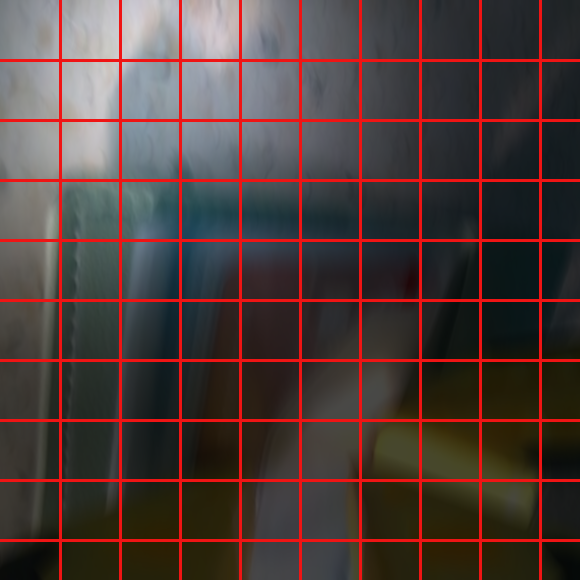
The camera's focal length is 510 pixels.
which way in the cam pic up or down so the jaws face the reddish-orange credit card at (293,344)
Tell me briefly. Shift up, then it points at the reddish-orange credit card at (293,344).
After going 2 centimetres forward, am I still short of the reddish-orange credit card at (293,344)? no
